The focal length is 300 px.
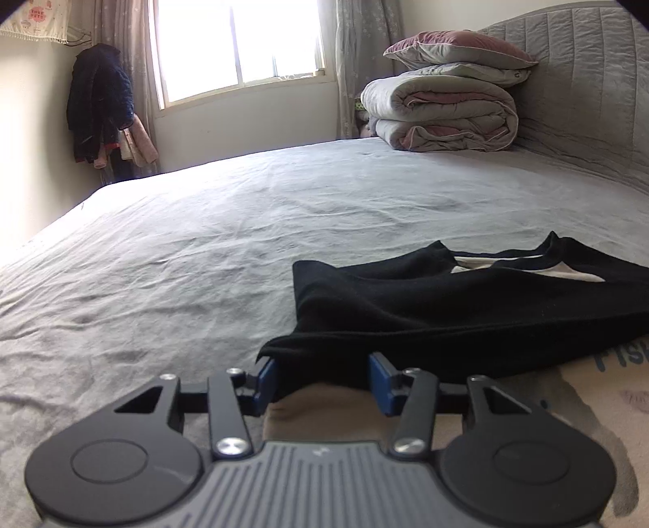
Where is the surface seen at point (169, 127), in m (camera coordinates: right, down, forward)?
(-1.220, -1.287, 1.994)

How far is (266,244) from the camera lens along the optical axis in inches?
13.93

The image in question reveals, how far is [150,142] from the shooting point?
1.912 m

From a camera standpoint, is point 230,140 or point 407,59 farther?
point 230,140

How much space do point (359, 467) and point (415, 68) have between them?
151.1 centimetres

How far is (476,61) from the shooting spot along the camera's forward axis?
732 mm

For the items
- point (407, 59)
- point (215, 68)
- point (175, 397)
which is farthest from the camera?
point (215, 68)

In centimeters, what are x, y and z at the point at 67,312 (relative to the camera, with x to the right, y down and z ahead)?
(-30.4, 3.2, 27.0)

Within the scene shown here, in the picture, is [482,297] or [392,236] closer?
[482,297]

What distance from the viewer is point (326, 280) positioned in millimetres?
210

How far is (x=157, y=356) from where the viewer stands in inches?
7.98

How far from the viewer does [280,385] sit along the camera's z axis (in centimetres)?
14.7

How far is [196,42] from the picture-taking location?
1.738 m

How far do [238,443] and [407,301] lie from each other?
0.155 metres

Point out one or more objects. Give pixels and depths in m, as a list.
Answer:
- bed [203,252]: 0.358 m
- black garment [446,309]: 0.190 m

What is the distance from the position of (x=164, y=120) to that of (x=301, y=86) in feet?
3.731

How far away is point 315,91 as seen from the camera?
2025mm
